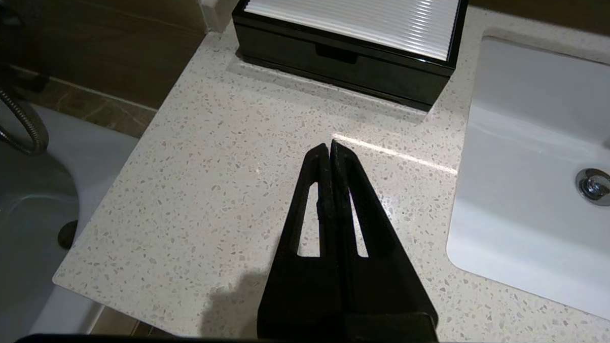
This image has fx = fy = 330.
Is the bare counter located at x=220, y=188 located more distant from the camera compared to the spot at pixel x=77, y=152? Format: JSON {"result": false}
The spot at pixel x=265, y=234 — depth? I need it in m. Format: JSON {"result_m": 0.298}
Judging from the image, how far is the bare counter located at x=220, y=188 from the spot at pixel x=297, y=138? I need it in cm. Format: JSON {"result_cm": 9.2}
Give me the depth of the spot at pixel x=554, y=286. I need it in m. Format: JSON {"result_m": 0.285}
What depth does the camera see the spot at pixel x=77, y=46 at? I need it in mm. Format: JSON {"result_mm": 545}
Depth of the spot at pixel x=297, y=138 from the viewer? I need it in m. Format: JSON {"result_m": 0.337}
